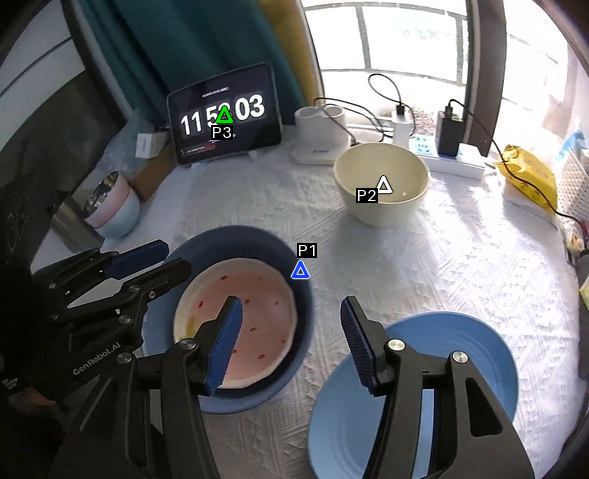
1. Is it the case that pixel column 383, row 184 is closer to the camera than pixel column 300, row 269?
no
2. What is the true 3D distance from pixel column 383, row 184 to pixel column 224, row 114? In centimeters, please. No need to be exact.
33 centimetres
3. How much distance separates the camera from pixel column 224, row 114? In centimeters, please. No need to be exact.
39 centimetres
